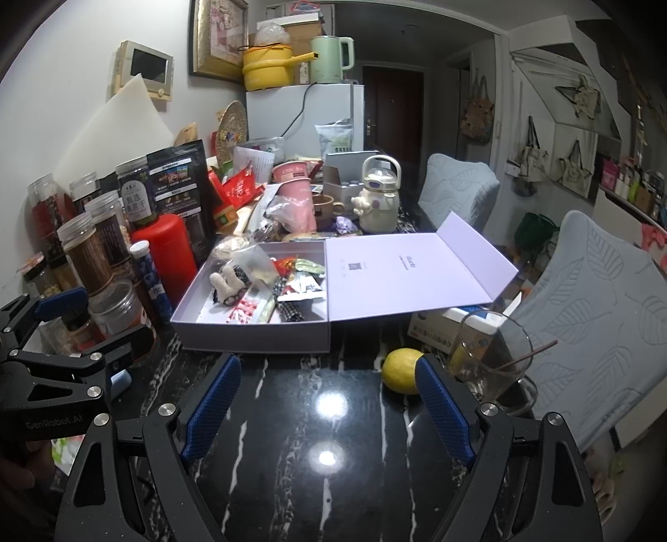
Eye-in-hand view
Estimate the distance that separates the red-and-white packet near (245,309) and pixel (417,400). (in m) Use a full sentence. The distance from the red-and-white packet near (245,309) to pixel (417,400) is 0.275 meters.
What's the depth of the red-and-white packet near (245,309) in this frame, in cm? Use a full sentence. From the lens, the red-and-white packet near (245,309) is about 37.7 centimeters away.
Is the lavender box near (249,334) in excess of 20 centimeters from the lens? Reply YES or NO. YES
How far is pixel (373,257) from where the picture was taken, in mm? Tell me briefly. The distance from the camera to pixel (373,257) is 410 millimeters.
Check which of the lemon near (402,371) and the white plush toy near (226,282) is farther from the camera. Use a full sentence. Comparing the lemon near (402,371) with the white plush toy near (226,282), the object at greater depth is the white plush toy.
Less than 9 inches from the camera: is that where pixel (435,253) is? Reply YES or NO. NO
